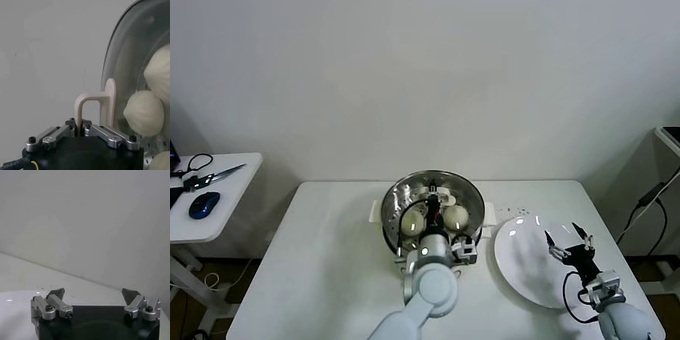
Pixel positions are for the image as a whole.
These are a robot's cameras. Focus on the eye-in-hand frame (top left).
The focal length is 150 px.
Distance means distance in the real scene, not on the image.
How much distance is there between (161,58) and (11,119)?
456mm

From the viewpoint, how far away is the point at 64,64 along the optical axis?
487 mm

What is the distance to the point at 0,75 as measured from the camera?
0.462 meters

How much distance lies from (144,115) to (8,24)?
457 mm

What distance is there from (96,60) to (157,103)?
27.4 cm

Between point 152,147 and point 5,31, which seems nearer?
point 152,147

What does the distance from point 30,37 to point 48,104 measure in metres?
0.220

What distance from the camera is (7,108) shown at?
0.470 m

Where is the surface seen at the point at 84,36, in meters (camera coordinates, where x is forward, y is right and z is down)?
(0.480, -0.002, -0.152)

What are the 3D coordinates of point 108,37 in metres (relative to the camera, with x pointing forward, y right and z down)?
(0.481, 0.071, -0.145)

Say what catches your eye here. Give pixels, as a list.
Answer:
- glass cover (124, 50)

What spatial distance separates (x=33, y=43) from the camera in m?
0.469

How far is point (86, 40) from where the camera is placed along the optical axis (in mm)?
482

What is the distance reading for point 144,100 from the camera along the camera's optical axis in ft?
0.869

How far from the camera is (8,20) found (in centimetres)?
45.5

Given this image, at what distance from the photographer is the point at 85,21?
47.1cm

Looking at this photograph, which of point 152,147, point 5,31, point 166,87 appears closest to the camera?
point 166,87
